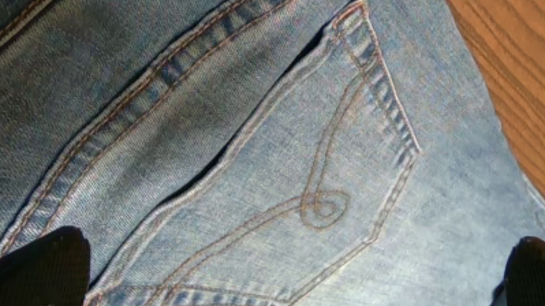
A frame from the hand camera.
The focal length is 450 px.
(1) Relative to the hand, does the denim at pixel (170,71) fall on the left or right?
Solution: Left.
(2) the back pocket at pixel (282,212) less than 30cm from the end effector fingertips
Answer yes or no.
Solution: Yes.
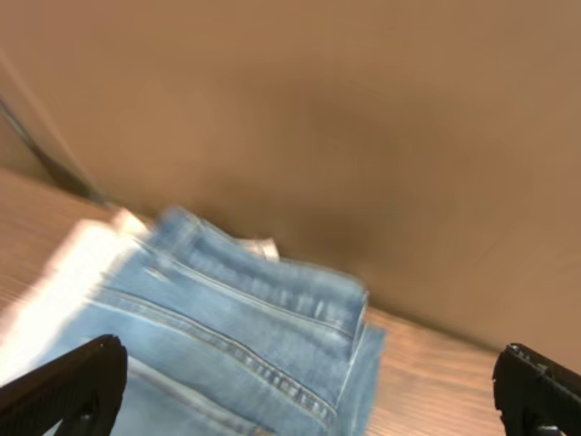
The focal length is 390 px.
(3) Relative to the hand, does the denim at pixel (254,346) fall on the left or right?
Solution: Left.
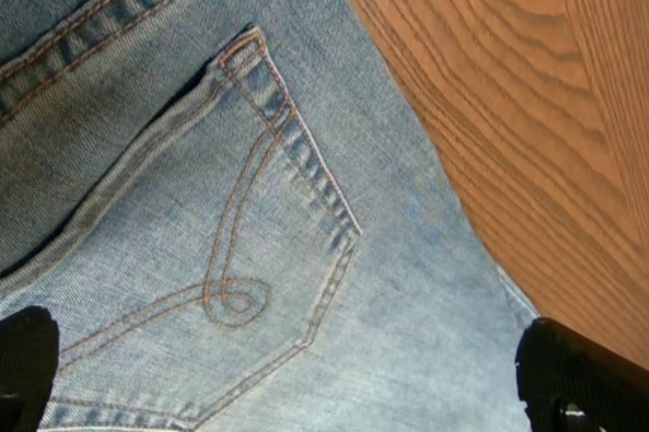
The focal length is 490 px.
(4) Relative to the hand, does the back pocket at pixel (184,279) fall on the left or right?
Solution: Left.
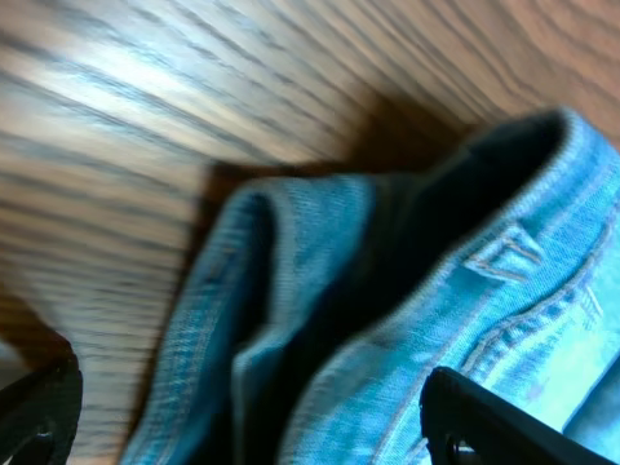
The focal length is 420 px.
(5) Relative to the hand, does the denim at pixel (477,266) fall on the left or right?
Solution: Right.
